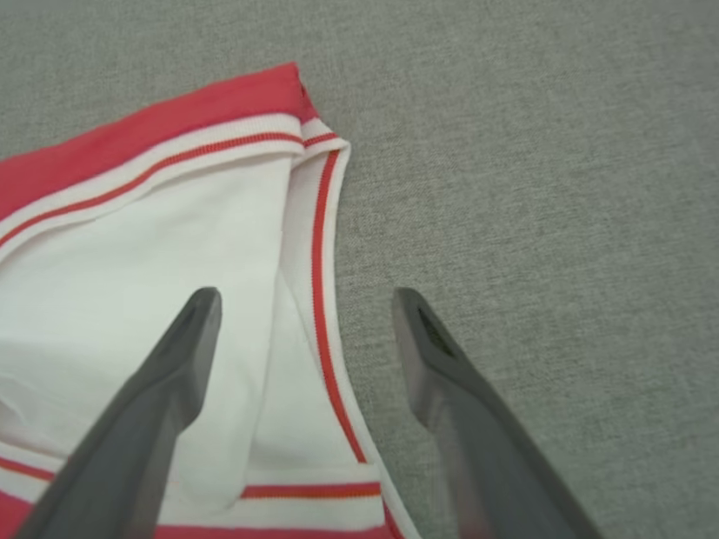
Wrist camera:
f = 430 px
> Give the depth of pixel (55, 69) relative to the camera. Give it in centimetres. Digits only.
18.1
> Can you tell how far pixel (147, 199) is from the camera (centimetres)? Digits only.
13.5
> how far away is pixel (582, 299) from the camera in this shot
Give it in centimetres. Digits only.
14.6
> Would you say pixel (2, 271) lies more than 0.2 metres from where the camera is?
Nope.
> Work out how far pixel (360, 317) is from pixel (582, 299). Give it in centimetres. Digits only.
6.9
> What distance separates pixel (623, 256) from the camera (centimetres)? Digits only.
15.1
